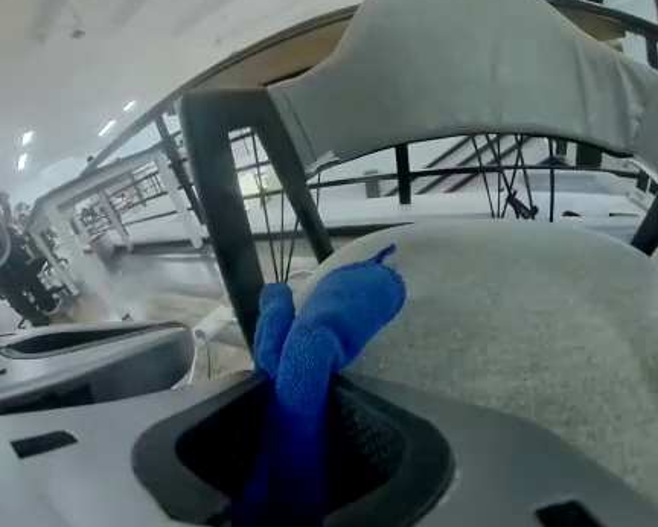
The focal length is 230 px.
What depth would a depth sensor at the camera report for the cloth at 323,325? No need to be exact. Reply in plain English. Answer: It's roughly 99 mm from the lens.
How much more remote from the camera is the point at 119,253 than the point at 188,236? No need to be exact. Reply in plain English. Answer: Around 488 mm, I think.
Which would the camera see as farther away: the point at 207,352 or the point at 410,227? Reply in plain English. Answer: The point at 207,352.
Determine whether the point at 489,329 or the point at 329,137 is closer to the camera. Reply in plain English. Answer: The point at 489,329 is closer to the camera.
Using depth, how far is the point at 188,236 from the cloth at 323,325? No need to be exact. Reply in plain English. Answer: Best guess: 1667 mm.
